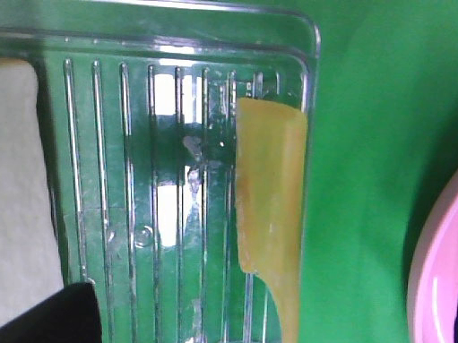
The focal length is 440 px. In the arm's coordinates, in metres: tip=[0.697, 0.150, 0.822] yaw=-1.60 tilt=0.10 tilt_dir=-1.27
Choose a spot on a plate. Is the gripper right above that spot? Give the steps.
Plate: pixel (455, 248)
Going straight down, the gripper lands at: (262, 229)
Error right in the picture ≈ 0.096 m
Error up in the picture ≈ -0.022 m
Picture right, in the arm's axes = (cos(yaw), sin(yaw)) = (cos(-1.60), sin(-1.60)) = (-0.029, -1.000)
Picture up, in the arm's axes = (-sin(yaw), cos(yaw)) = (1.000, -0.029)
Move = error right · picture right + error up · picture up = 0.096 · (-0.029, -1.000) + (-0.022) · (1.000, -0.029) = (-0.025, -0.095) m
Target = tip + move = (0.697, 0.150) + (-0.025, -0.095) = (0.672, 0.055) m
Distance to move = √((-0.025)² + (-0.095)²) = 0.098 m
Lined up (within 0.02 m)? 0.098 ≥ 0.02, so no
